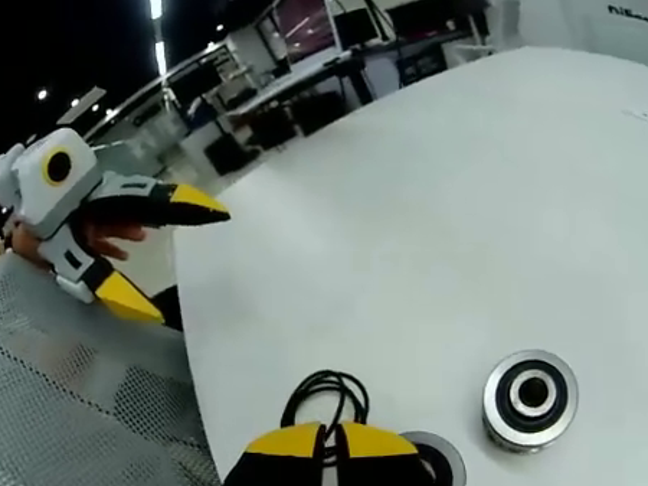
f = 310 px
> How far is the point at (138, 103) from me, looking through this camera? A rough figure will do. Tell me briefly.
The point at (138, 103) appears at a camera distance of 4.2 m.
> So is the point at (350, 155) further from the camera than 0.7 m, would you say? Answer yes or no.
No.
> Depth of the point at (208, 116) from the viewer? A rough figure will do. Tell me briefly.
The range from the camera to the point at (208, 116) is 3.4 m.
